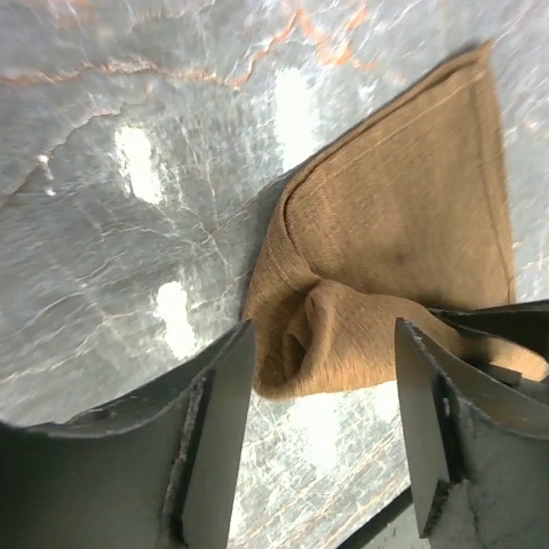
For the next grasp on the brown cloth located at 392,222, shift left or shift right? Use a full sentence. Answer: Horizontally, the brown cloth located at 392,222 is offset from the gripper to the right.
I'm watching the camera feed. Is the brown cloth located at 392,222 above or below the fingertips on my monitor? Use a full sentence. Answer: The brown cloth located at 392,222 appears above the fingertips in the camera image.
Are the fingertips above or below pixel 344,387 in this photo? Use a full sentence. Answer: In the photo, the fingertips are above pixel 344,387.
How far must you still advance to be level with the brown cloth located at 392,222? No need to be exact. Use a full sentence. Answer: The fingertips would come level with the brown cloth located at 392,222 after a forward move of 89 millimetres.
